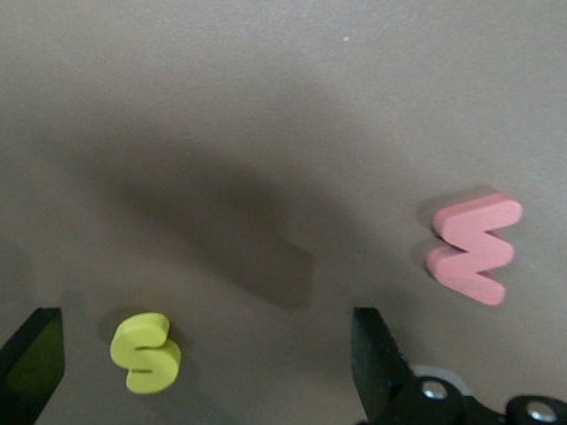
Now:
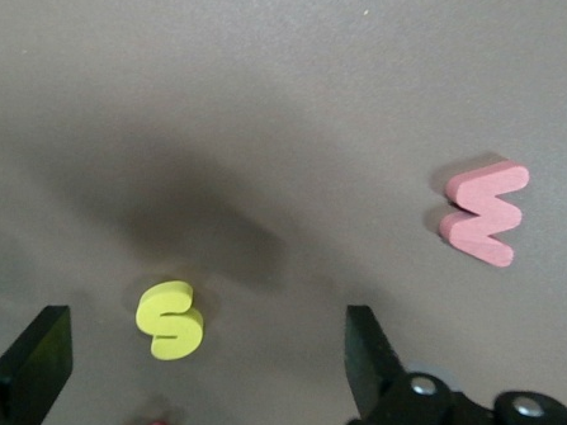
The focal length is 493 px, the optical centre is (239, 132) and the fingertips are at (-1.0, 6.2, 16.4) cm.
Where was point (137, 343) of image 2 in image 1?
[113, 375]
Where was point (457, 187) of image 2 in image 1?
[444, 221]
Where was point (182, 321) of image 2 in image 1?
[157, 355]
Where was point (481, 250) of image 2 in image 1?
[470, 287]
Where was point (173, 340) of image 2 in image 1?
[148, 374]
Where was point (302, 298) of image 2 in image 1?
[283, 332]
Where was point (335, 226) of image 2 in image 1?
[316, 260]
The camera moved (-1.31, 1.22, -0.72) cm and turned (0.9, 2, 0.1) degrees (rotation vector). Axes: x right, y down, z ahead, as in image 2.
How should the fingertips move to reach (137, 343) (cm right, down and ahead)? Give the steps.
Same point in image 1: (113, 375)
Lens distortion: small
With the camera's turn undone = (113, 375) rotated by (-0.9, -2, -0.1) degrees = (94, 387)
Shift in y = 387 − 343 = 44 px
Pixels from centre = 387 − 132 = 255 px
Depth = (focal length × move down − pixels from centre × move ahead) / shift = (493 × 1.22 − 255 × (-0.72)) / 44 = (601.46 − (-183.6)) / 44 = 785.06 / 44 = 17.8 cm
Right of the camera = (x − centre x) × depth / focal length = (137 − 239) × 17.8 / 493 = -3.7 cm
Down from the camera = (y − centre y) × depth / focal length = (343 − 132) × 17.8 / 493 = 7.6 cm
Offset = (right, down, depth) − fingertips = (-3.7, 7.6, 17.8) − (-1.0, 6.2, 16.4) = (-2.7, 1.4, 1.4) cm
Between the fingers? maybe
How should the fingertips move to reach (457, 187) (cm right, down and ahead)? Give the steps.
Same point in image 1: (444, 221)
Lens distortion: small
With the camera's turn undone = (444, 221) rotated by (-0.9, -2, -0.1) degrees = (425, 227)
Shift in y = 227 − 187 = 40 px
Pixels from centre = 227 − 132 = 95 px
Depth = (focal length × move down − pixels from centre × move ahead) / shift = (493 × 1.22 − 95 × (-0.72)) / 40 = (601.46 − (-68.4)) / 40 = 669.86 / 40 = 16.7 cm
Right of the camera = (x − centre x) × depth / focal length = (457 − 239) × 16.7 / 493 = 7.4 cm
Down from the camera = (y − centre y) × depth / focal length = (187 − 132) × 16.7 / 493 = 1.9 cm
Offset = (right, down, depth) − fingertips = (7.4, 1.9, 16.7) − (-1.0, 6.2, 16.4) = (8.4, -4.3, 0.3) cm
Between the fingers? no
